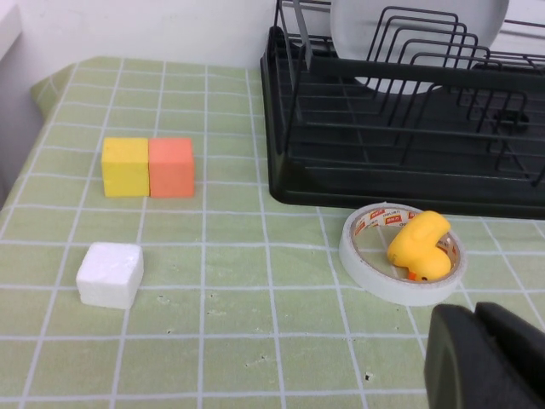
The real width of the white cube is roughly 4.4 cm.
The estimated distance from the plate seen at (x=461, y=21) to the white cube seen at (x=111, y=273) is 50.7 cm.
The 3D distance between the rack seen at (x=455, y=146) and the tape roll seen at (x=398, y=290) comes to 22.6 cm.
